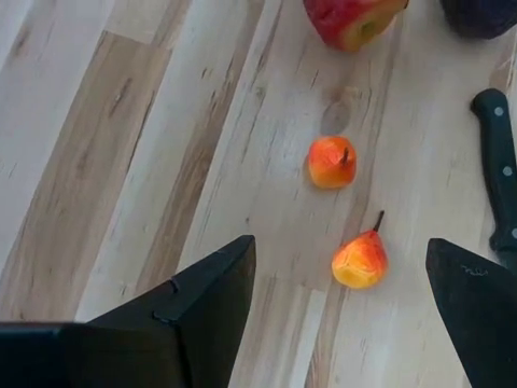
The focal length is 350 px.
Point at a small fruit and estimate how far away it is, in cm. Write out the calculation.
Position in the image: (332, 160)
Edges: (331, 136), (331, 188)
Apparent size = 188 - 136 = 52 px
True size ≈ 2.9 cm
Distance from the camera = focal length * true size / apparent size = 350 * 2.9 / 52 = 19.5 cm
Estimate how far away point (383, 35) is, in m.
0.237
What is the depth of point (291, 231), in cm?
21.0
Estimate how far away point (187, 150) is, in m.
0.210
